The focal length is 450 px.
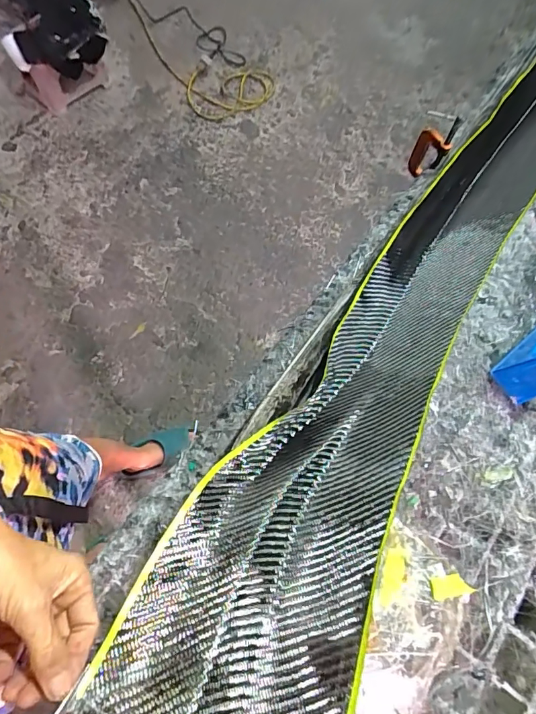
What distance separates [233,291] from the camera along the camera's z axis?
1.541m

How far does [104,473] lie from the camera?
0.998 metres

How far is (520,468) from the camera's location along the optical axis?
1.901ft

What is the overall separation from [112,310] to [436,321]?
1.174 meters

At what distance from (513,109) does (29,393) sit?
4.598ft

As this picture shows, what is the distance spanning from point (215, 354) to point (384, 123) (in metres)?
1.120

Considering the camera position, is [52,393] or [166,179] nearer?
[52,393]

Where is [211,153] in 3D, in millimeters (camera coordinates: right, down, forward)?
(-216, -775, 1710)

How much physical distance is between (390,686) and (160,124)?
1936 mm

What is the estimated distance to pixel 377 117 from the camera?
174.4 cm

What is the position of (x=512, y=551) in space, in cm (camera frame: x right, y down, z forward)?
(29.7, 23.6, 54.6)

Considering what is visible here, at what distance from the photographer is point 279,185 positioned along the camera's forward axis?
1.650 meters

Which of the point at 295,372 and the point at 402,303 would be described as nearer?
the point at 295,372

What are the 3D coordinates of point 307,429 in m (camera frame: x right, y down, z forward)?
(0.043, 0.078, 0.481)

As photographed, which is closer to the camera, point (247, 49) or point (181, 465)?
point (181, 465)

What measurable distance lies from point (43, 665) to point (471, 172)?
0.758 meters

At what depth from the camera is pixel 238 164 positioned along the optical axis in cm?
169.1

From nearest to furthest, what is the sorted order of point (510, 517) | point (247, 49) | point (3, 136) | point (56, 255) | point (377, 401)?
point (377, 401) → point (510, 517) → point (56, 255) → point (3, 136) → point (247, 49)

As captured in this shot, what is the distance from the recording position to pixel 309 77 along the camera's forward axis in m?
1.789

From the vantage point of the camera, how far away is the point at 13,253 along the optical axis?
60.25 inches

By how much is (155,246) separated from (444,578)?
1.400m

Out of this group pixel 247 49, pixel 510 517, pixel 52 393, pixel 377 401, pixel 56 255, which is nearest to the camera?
pixel 377 401

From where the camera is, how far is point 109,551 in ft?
1.625
